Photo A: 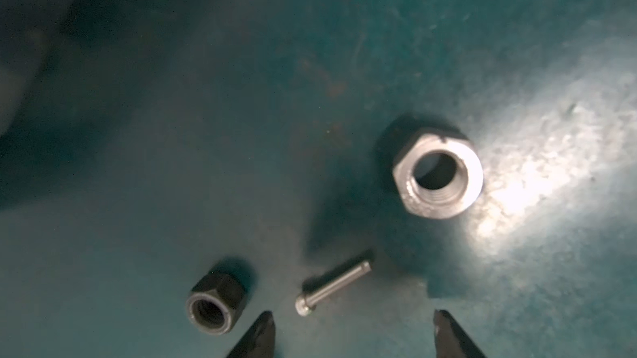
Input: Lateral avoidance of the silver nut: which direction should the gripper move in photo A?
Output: Left.
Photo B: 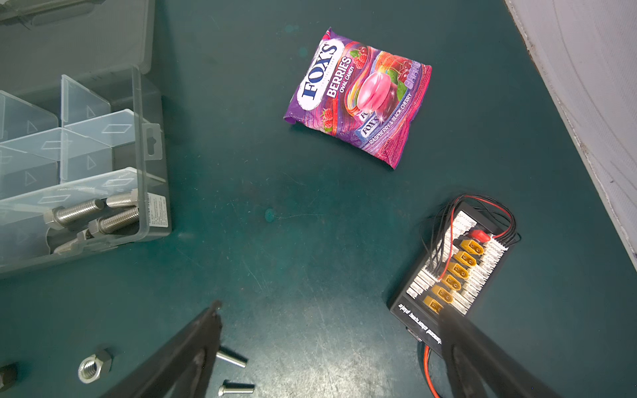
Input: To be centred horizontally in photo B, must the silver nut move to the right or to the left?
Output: Right.
